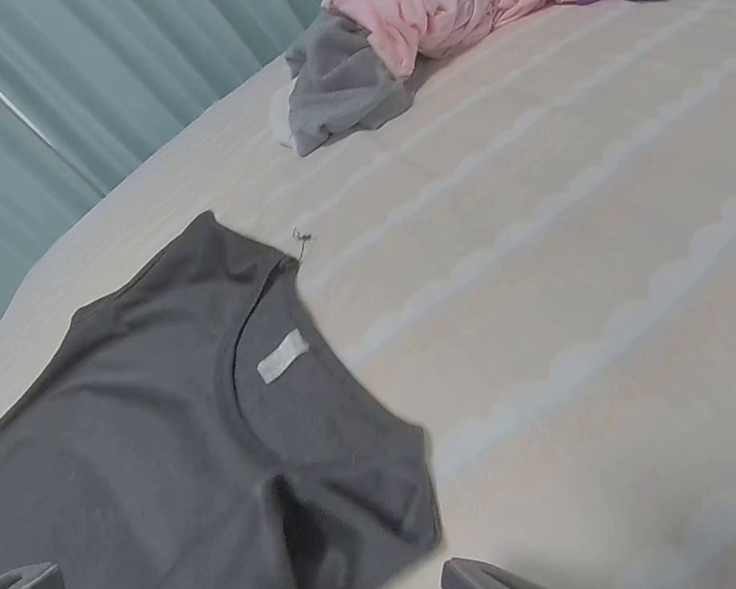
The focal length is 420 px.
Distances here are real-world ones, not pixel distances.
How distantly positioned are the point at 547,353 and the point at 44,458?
0.386 metres

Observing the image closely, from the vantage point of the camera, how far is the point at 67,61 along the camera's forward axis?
1.127 metres

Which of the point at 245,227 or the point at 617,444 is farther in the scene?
the point at 245,227

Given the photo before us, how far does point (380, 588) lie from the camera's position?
0.128m

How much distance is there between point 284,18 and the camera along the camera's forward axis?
135.1 centimetres

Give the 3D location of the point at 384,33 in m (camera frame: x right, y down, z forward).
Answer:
(0.029, -0.256, 0.393)

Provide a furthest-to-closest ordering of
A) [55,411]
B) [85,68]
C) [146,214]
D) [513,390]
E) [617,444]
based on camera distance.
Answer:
[85,68] → [146,214] → [55,411] → [513,390] → [617,444]

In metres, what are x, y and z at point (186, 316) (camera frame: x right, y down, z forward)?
(-0.145, 0.016, 0.313)

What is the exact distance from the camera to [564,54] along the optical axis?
0.341m

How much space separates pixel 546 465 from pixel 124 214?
2.856 feet

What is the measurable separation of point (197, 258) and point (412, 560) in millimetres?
286

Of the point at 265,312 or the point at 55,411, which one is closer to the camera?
the point at 265,312

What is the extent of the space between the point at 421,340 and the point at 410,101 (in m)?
0.290

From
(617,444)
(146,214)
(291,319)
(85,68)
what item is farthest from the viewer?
(85,68)

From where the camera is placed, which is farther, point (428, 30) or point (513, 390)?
point (428, 30)

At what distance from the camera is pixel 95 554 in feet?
0.580

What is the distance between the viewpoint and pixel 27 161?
124.0 centimetres

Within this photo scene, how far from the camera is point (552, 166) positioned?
25.0 centimetres

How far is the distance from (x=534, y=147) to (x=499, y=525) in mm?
228

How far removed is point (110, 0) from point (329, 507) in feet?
5.410

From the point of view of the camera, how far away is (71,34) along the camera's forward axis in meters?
1.089

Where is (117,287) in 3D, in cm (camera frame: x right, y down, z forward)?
(-31.2, -1.8, 46.4)

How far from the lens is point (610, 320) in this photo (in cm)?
17.0
